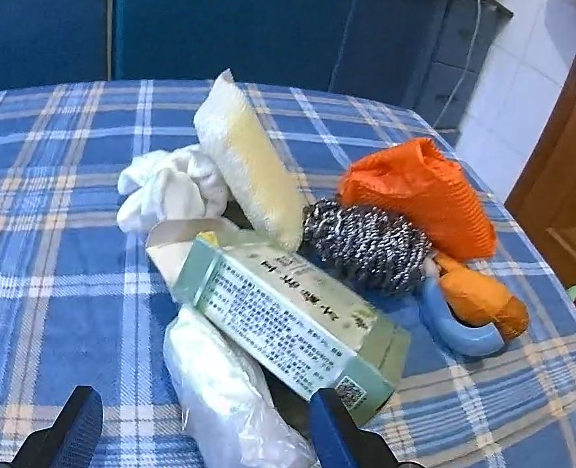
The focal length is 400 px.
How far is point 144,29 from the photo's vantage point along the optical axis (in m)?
0.497

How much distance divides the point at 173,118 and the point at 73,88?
0.399 ft

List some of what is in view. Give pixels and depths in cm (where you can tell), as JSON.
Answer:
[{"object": "yellow sponge", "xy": [251, 165], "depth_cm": 18.1}, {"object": "clear plastic bag", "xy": [235, 417]}, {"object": "orange wrapper", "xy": [486, 300], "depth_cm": 17.3}, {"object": "orange net bag", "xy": [425, 197]}, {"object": "white crumpled cloth", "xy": [170, 187], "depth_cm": 16.3}, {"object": "green carton", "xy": [283, 323], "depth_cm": 12.2}]

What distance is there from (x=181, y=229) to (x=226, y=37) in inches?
21.69

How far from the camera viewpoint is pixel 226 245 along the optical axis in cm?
13.5

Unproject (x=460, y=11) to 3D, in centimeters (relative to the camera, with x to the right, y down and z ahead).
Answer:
(51.3, -63.2, 92.3)

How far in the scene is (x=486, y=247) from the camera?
0.672 ft

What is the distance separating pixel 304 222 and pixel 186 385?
4.38 inches

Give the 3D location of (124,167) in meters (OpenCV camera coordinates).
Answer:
(-0.104, -0.046, 0.241)

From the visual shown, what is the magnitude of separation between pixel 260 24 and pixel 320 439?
2.174 feet

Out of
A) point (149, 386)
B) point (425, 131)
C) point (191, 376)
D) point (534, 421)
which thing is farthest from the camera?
point (425, 131)

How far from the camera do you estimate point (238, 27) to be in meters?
0.594

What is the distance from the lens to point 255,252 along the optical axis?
140 millimetres

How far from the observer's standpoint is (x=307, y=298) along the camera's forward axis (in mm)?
130

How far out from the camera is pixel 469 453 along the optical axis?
14.6 cm

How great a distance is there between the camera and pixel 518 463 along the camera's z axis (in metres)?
0.146

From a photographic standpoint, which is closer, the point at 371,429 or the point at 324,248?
the point at 371,429

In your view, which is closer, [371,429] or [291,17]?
[371,429]
